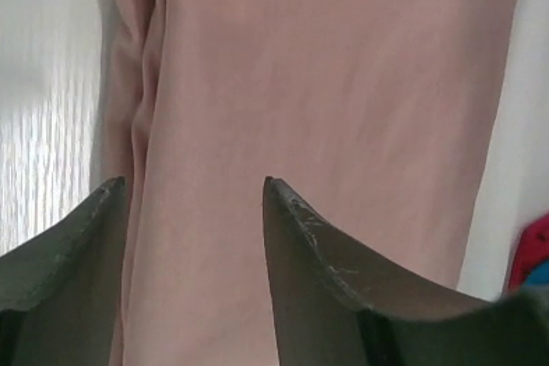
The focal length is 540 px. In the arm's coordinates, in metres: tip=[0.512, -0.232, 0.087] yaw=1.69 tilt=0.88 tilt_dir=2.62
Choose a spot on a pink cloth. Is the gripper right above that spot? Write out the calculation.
Pink cloth: pixel (296, 49)
Spot straight below the gripper: (87, 139)
Gap right in the image ~ 0.091 m
Gap up in the image ~ 0.030 m
Image right, in the arm's axes = (cos(yaw), sin(yaw)) = (cos(1.69), sin(1.69)) = (-0.119, 0.993)
Image up, in the arm's axes = (-sin(yaw), cos(yaw)) = (-0.993, -0.119)
Move = gap right * image right + gap up * image up = 0.091 * (-0.119, 0.993) + 0.030 * (-0.993, -0.119) = (-0.041, 0.087) m
Goal = tip + move = (0.512, -0.232) + (-0.041, 0.087) = (0.471, -0.145) m
Length of the move = sqrt((-0.041)**2 + 0.087**2) = 0.096 m
Lined up (within 0.02 m)? 0.096 >= 0.02, so no
